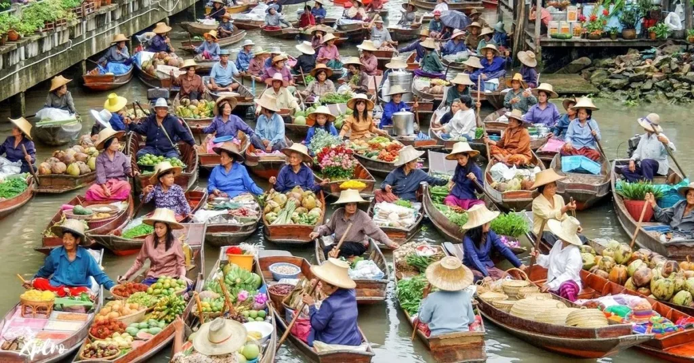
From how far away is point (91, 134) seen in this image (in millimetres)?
14484

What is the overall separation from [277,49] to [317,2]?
2.36 m

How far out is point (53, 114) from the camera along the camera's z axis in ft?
49.2

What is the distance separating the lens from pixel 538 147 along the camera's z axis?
14281 mm

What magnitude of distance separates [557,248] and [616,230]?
2645mm

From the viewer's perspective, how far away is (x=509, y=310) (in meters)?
9.22

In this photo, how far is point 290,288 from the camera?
952 cm

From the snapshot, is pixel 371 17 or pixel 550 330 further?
pixel 371 17

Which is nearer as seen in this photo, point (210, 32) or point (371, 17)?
point (210, 32)

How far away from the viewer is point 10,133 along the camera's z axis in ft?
53.2

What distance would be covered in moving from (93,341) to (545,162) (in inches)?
304

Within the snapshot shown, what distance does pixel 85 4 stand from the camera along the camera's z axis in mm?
18438

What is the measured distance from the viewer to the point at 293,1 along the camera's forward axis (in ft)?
82.6

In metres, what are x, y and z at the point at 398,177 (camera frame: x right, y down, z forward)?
(0.63, -0.05, 12.23)

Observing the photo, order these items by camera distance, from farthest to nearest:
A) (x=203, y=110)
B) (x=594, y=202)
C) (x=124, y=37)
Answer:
1. (x=124, y=37)
2. (x=203, y=110)
3. (x=594, y=202)

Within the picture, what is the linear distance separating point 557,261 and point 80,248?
461cm

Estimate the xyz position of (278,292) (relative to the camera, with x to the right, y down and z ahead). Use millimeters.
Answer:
(-649, 1056, 9422)

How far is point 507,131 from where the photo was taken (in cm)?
1352

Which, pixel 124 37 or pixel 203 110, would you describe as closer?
pixel 203 110

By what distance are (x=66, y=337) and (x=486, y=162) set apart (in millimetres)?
7772

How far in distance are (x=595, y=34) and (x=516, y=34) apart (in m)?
1.75

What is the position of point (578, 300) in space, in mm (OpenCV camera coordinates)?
(2203, 1132, 9414)

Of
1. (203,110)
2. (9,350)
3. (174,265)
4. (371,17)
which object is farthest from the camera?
(371,17)
